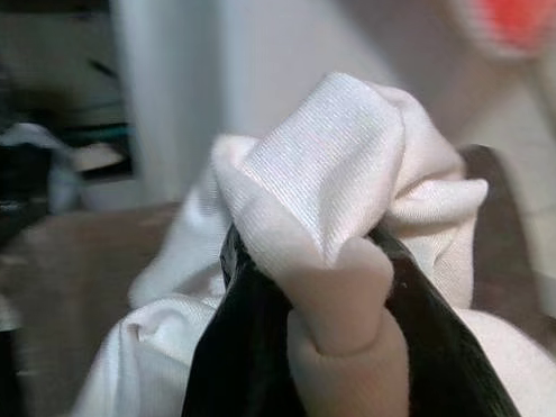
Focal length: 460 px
range to pixel column 206, row 89 (millimeters) = 289
the white garment located at column 336, row 171 distance from lens (millimeters) = 68
depth of pixel column 283, row 232 (millimeters) = 61
3D distance between pixel column 251, row 84 and pixel column 283, row 232 (millimeters) = 211
distance camera to pixel column 264, row 326 (millimeters) = 60
pixel column 289, row 125 distance from lens (millimeters) = 79
pixel column 251, row 84 depth (millimeters) = 258
estimated 3D distance, the white garment located at column 336, row 171 to pixel column 264, row 326 (millimeters) = 25
